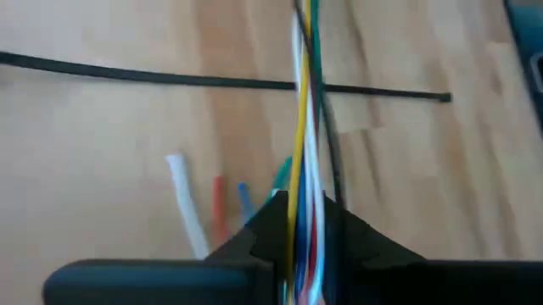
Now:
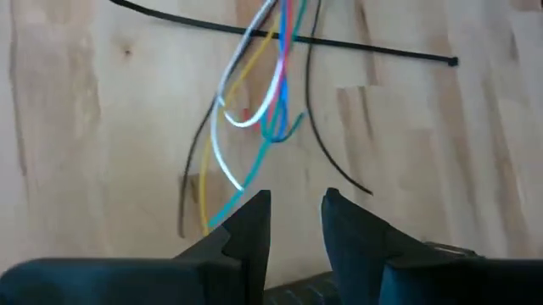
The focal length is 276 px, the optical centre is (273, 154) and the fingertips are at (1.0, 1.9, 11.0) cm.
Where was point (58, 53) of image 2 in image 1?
out of view
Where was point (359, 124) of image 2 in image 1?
[363, 169]
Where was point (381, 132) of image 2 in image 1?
[386, 178]
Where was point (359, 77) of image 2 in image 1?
[361, 119]
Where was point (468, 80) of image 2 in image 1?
[464, 118]
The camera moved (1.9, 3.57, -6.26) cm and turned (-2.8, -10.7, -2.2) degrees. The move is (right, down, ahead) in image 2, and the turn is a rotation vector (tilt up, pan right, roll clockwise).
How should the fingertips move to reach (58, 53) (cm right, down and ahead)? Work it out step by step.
In image 1: out of view, so can't triangulate
Depth by eye ≈ 17.9 cm
Right of the camera ≈ -14.1 cm
Down from the camera ≈ -6.7 cm
Offset = (right, down, depth) - fingertips = (-14.1, -6.7, 17.9) - (1.0, 1.9, 11.0) = (-15.1, -8.6, 6.9) cm
Between the fingers? no
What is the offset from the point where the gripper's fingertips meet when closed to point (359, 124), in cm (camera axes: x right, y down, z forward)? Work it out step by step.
In image 1: (363, 169)
Lens distortion: small
Corrected for the turn = (363, 169) rotated by (2.8, 10.7, 2.2) degrees = (424, 161)
Shift in x = 424 - 359 = 65 px
Pixels from centre = 424 - 273 = 151 px
Depth = (focal length × move right - pixels from centre × move ahead) / shift = (276 × 1.9 - 151 × (-6.26)) / 65 = (524.4 - (-945.26)) / 65 = 1469.66 / 65 = 22.6 cm
Right of the camera = (x - centre x) × depth / focal length = (359 - 273) × 22.6 / 276 = 7.0 cm
Down from the camera = (y - centre y) × depth / focal length = (124 - 154) × 22.6 / 276 = -2.5 cm
Offset = (right, down, depth) - fingertips = (7.0, -2.5, 22.6) - (1.0, 1.9, 11.0) = (6.0, -4.4, 11.6) cm
Between the fingers? no
